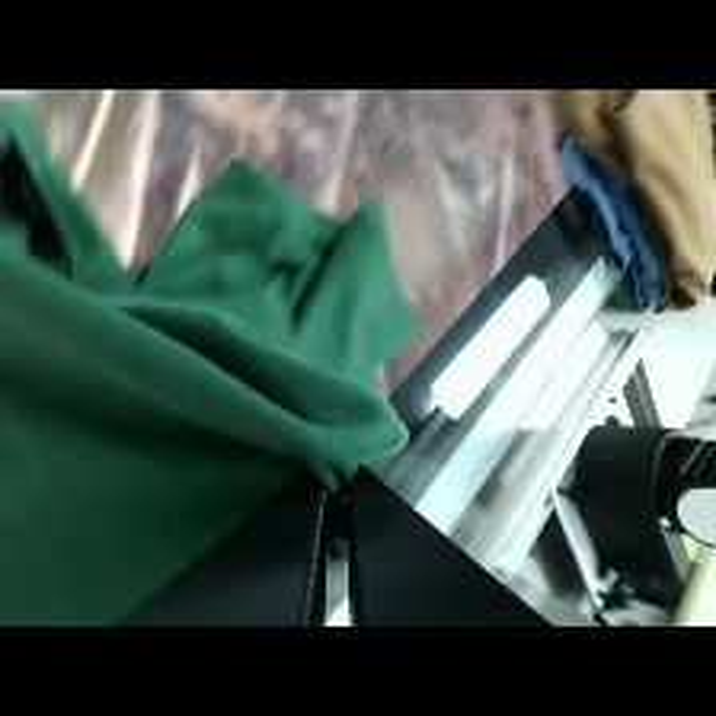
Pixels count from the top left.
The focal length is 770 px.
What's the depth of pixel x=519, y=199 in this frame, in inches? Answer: Roughly 26 inches.
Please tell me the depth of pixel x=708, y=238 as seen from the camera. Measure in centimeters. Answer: 78 centimeters from the camera.
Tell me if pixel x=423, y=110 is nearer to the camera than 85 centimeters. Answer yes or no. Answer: yes
